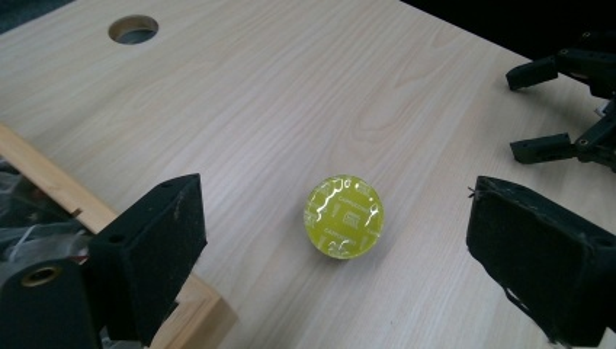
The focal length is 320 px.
Question: How about the green Dolce Gusto cappuccino capsule @ <343, 210>, does it exceed 2cm across?
A: Yes B: No
Answer: A

